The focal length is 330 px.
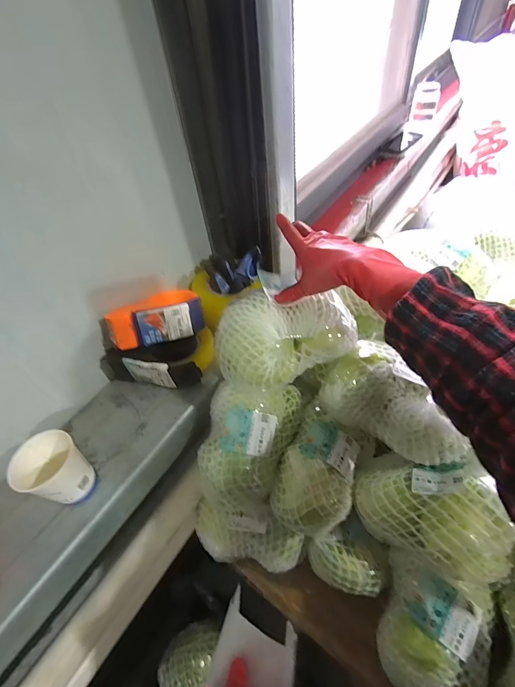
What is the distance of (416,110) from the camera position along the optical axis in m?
1.209

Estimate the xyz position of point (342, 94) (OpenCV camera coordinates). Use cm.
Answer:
(30.9, -90.8, 121.7)

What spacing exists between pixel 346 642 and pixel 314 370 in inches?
15.83

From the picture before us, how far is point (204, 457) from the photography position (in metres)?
0.478

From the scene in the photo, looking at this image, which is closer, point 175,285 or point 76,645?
point 76,645

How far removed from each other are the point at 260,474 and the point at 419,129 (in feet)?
4.433

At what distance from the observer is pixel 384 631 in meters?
0.444

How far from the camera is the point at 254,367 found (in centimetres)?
43.0

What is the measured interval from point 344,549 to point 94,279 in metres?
0.544

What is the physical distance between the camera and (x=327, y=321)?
0.424 m

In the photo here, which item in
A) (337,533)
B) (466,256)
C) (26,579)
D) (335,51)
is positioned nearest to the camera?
(26,579)

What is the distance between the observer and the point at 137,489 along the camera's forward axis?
1.520 feet

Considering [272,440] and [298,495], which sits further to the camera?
[272,440]

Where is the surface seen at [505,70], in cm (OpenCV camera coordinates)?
(88.9, -97.8, 119.5)

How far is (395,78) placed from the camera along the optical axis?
1042 mm

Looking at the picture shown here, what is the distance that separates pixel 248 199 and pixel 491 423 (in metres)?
0.480

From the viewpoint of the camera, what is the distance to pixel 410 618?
1.382ft

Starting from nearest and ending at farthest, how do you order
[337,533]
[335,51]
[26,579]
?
[26,579], [337,533], [335,51]

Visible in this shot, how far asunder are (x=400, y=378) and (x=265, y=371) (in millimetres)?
172

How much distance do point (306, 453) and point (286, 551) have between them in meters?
0.160

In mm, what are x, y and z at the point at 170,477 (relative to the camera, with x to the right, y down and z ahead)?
(-134, 206, 515)

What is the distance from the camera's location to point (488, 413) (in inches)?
10.94

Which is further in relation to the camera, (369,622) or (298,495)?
(369,622)
